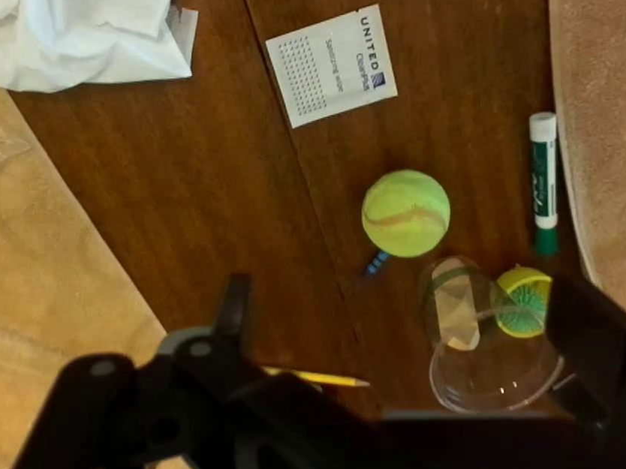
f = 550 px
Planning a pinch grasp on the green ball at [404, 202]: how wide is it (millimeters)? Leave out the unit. 61
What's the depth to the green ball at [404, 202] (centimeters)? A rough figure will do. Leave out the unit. 38
